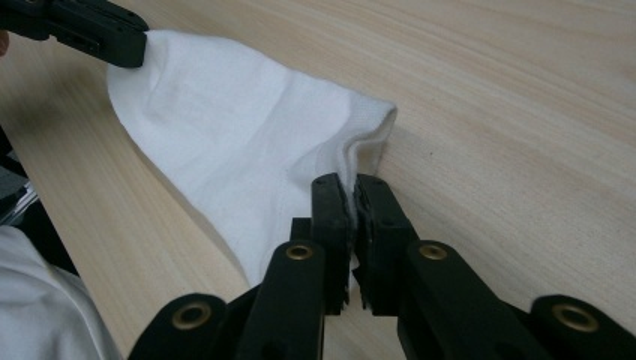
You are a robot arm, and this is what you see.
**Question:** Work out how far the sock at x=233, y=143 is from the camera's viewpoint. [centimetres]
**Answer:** The camera is 16.3cm from the sock at x=233, y=143.

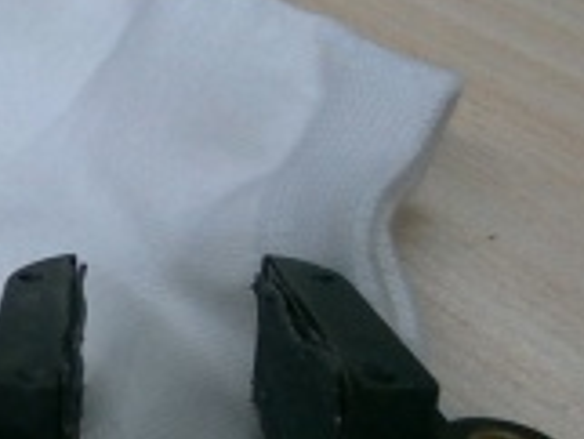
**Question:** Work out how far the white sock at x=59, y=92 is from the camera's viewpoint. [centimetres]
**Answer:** The camera is 12.9cm from the white sock at x=59, y=92.

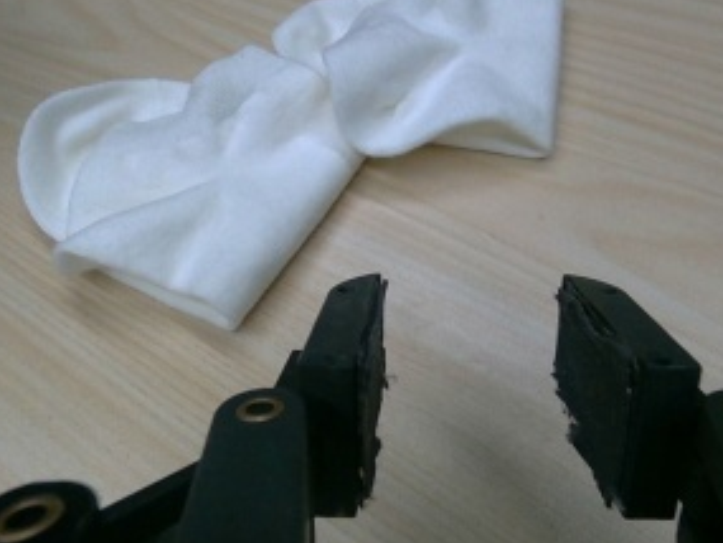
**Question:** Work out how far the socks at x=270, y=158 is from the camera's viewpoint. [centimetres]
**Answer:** The camera is 17.2cm from the socks at x=270, y=158.

